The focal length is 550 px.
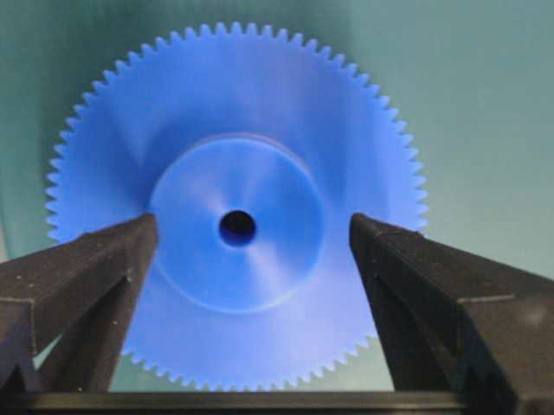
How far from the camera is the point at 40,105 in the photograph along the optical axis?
178 millimetres

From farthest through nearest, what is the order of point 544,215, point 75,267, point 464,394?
1. point 544,215
2. point 75,267
3. point 464,394

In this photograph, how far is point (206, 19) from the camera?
0.597 ft

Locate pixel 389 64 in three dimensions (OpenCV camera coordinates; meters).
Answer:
(0.041, -0.047, 0.184)

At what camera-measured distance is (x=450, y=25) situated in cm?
18.2

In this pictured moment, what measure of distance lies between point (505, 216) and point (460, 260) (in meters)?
0.083

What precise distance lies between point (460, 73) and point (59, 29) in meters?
0.133

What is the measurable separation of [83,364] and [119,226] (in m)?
0.038

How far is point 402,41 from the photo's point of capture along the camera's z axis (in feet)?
0.601

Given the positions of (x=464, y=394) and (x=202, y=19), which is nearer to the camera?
(x=464, y=394)

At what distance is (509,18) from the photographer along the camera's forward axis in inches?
7.14

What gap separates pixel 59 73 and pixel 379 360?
15.1 cm

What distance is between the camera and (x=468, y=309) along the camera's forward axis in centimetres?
9.3

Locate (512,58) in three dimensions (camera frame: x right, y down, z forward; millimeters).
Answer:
(82, -49, 184)

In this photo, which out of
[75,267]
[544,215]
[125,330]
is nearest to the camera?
[75,267]

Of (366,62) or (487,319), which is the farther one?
(366,62)

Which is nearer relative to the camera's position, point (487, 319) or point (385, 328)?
point (487, 319)

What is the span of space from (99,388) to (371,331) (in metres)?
0.091

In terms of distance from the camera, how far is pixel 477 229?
18.9 cm

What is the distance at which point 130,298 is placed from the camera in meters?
0.150

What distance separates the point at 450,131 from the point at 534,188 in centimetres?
3.5

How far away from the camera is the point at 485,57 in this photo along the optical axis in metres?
0.184

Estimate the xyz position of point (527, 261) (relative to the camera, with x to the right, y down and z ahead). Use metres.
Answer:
(0.091, 0.020, 0.191)
